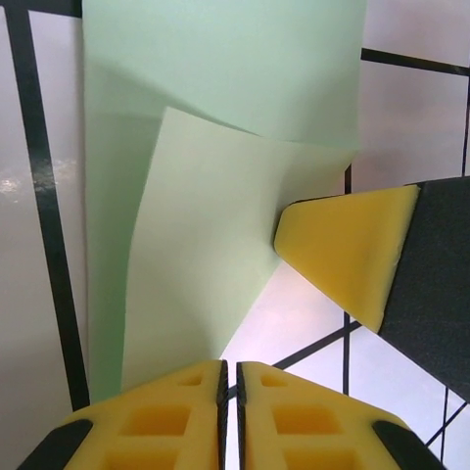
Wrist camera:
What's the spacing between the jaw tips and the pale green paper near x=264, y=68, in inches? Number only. 3.2
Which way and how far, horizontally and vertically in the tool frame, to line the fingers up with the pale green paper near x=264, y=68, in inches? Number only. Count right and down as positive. [0.3, -2.6]
